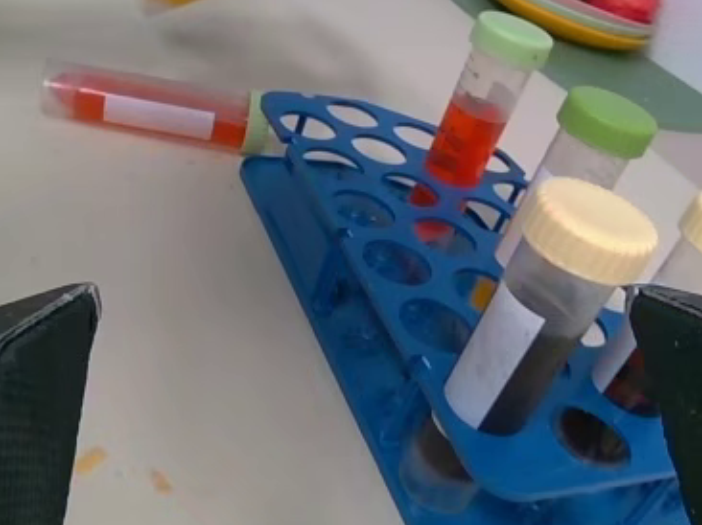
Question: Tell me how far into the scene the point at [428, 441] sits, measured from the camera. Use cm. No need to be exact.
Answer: Estimated at 25 cm.

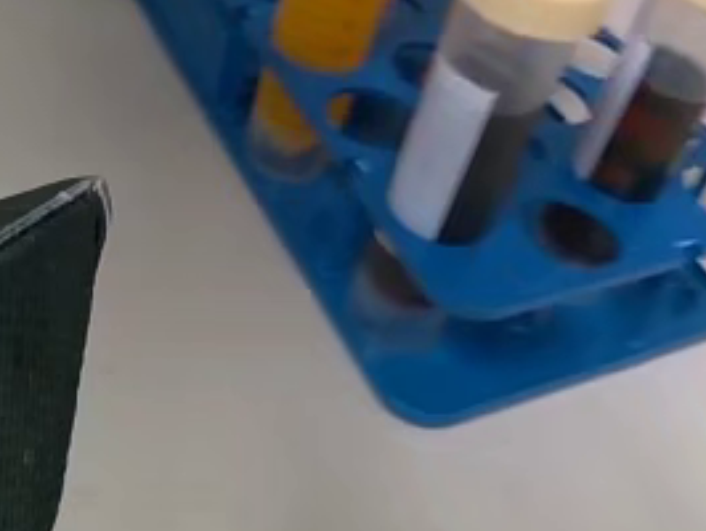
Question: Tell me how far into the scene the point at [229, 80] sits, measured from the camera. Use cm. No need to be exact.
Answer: Estimated at 32 cm.

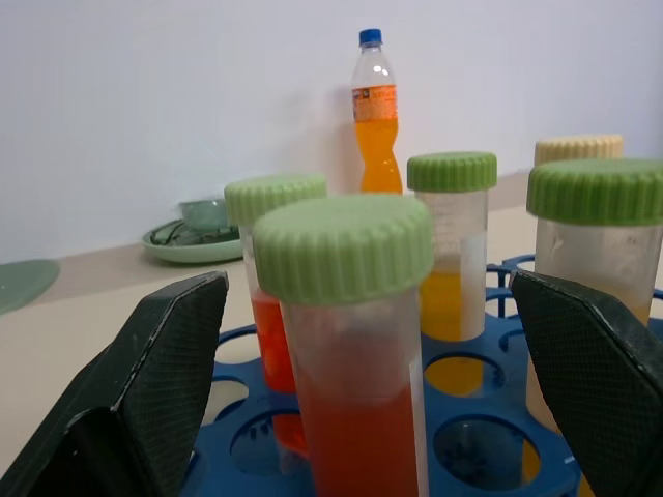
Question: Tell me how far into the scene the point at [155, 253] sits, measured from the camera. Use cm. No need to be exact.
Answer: Estimated at 49 cm.

